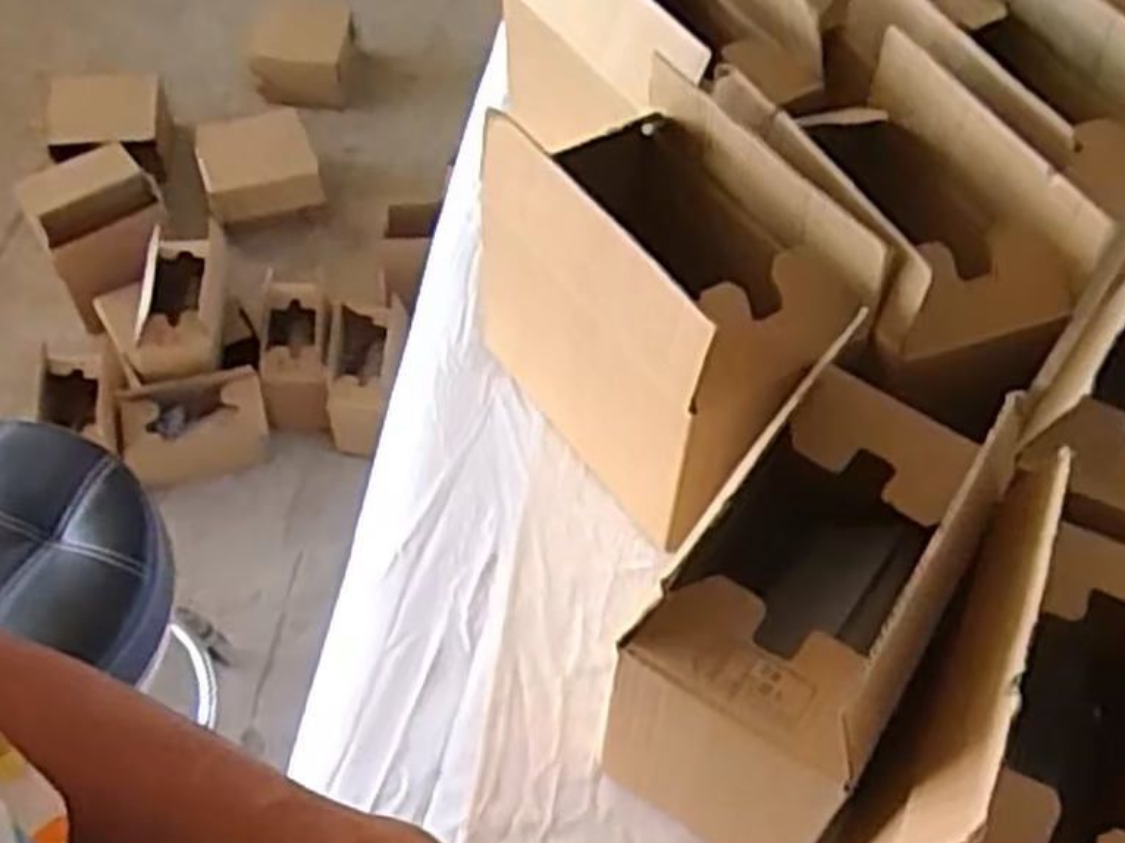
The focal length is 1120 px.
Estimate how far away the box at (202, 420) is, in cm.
150.2
